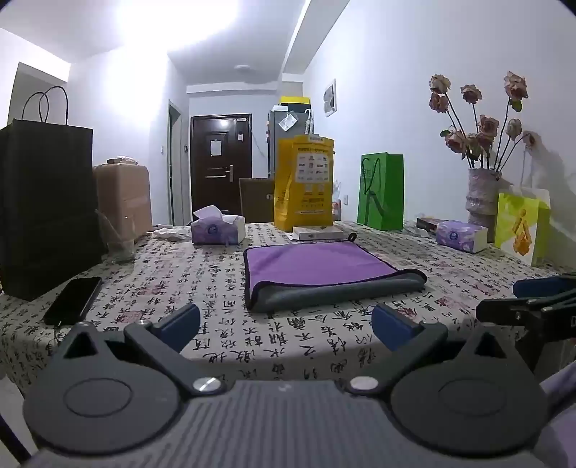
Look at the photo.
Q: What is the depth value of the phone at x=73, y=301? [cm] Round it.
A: About 32 cm
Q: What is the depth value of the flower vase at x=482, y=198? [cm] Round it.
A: About 69 cm
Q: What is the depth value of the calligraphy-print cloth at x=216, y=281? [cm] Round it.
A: About 46 cm
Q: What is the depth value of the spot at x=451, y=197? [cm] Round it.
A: About 103 cm
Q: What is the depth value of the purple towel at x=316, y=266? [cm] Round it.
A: About 53 cm
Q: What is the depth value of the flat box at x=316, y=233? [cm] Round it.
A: About 75 cm
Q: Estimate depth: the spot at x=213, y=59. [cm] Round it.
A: About 322 cm
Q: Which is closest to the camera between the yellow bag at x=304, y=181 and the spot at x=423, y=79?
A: The yellow bag at x=304, y=181
